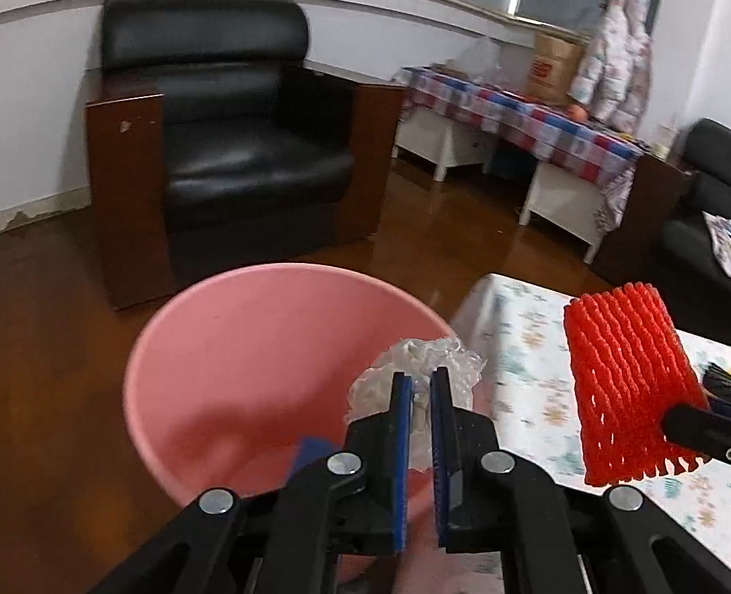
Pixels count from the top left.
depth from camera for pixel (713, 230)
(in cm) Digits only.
110.5
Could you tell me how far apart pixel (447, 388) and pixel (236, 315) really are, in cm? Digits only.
25.0
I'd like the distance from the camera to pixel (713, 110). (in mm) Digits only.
1310
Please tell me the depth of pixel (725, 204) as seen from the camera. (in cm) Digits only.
122.7
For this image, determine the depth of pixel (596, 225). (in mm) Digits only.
1392
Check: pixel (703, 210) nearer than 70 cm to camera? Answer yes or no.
No.
